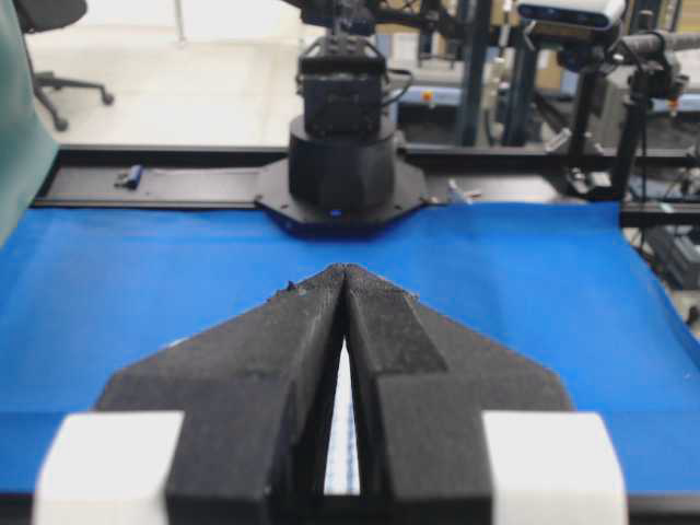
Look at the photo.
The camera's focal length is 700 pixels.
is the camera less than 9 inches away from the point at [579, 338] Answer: yep
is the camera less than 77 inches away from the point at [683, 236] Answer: yep
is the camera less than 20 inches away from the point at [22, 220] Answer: nope
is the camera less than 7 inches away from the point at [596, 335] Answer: yep
